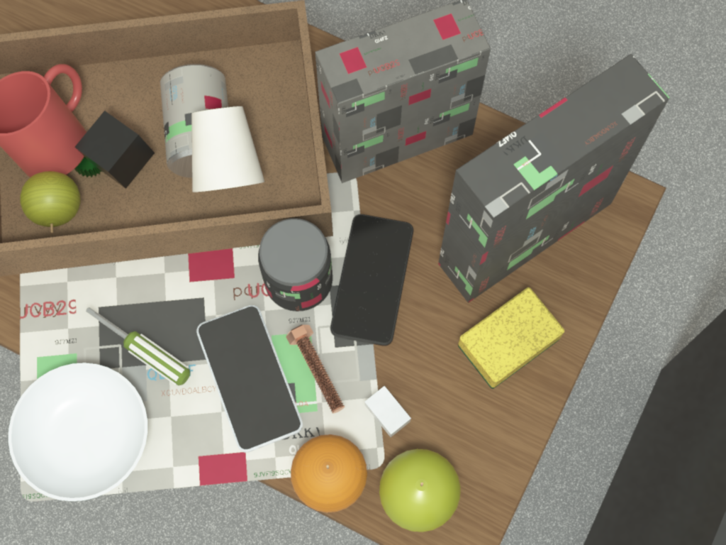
Question: Could you estimate how far the sponge located at (510, 338) is from the camera?
Answer: 1.23 m

Question: Tell me how far into the scene pixel (493, 497) sits, measured from the camera.
Answer: 1.22 m

Question: what is distance of the jar located at (296, 265) to the camera
Answer: 1.19 m

Question: From this vantage point, how far off is the phone located at (249, 378)?
Answer: 1.25 m

Question: What is the distance between the jar located at (296, 265) and pixel (450, 436), measured point to point?
Answer: 0.25 m

Question: Guess how far the block located at (387, 411) is from the lens.
Answer: 1.23 m

Question: Can you measure the phone located at (249, 378) to the block located at (387, 411)?
Answer: 0.15 m

Question: Does pixel (87, 255) lie beyond 2.6 m of the camera?
Answer: no

